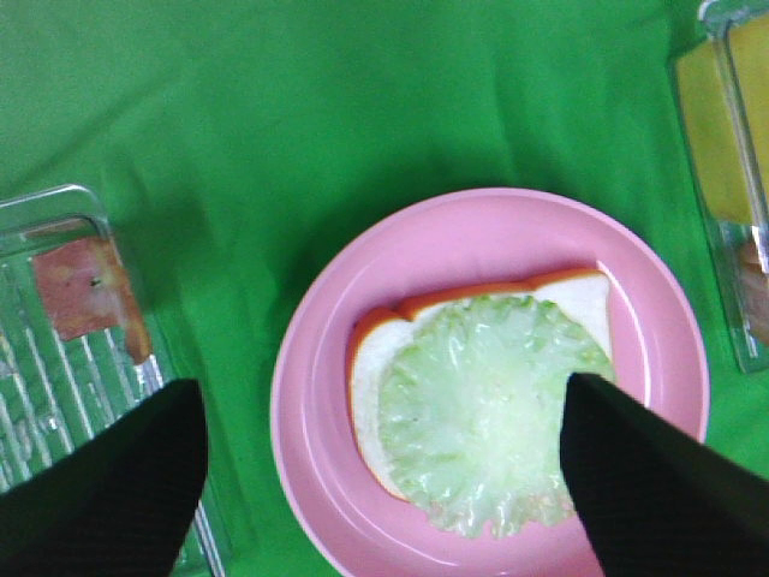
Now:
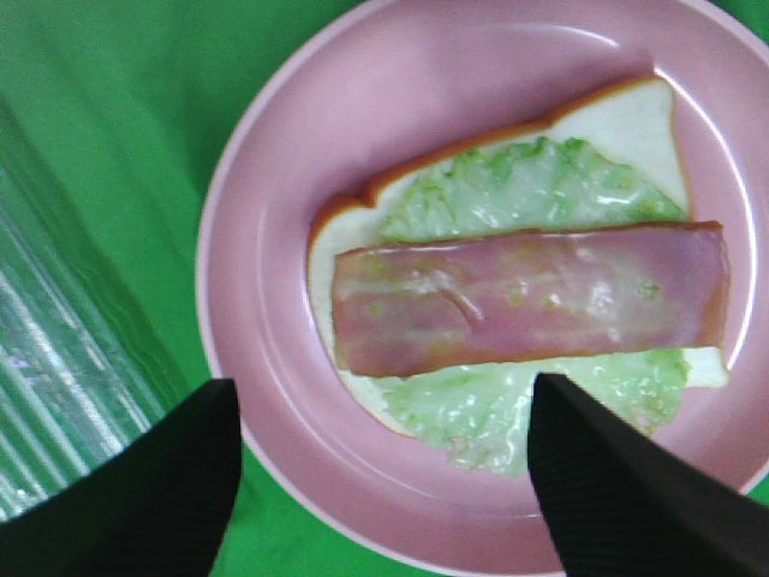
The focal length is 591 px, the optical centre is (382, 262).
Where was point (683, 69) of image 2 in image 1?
[616, 270]
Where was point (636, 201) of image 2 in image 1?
[581, 348]
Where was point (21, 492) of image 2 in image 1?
hidden
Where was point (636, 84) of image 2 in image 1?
[588, 274]
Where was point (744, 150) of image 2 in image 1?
[646, 327]
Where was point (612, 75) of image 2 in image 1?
[573, 264]
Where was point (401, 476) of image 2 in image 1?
[383, 532]
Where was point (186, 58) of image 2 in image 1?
[293, 193]
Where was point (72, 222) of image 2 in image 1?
[171, 292]
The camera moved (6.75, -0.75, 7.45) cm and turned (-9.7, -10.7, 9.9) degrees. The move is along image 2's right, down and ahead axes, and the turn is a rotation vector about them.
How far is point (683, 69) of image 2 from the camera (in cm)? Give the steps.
Match in image 1: (616, 270)
Lens distortion: small
Without the rotation = (616, 270) rotated by (9.7, 10.7, -9.9) degrees = (750, 109)
Parallax in x = 750 - 683 = 67 px
Pixels from centre = 750 - 382 = 368 px
Depth = (focal length * move right - pixels from centre * move ahead) / parallax = (591 * 6.75 - 368 * 7.45) / 67 = (3989.25 - 2741.6) / 67 = 1247.65 / 67 = 18.6 cm
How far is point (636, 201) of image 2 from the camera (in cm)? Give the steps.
Match in image 1: (581, 348)
Lens distortion: small
Without the rotation = (581, 348) rotated by (9.7, 10.7, -9.9) degrees = (716, 202)
Parallax in x = 716 - 636 = 80 px
Pixels from centre = 716 - 382 = 334 px
Depth = (focal length * move right - pixels from centre * move ahead) / parallax = (591 * 6.75 - 334 * 7.45) / 80 = (3989.25 - 2488.3) / 80 = 1500.95 / 80 = 18.8 cm
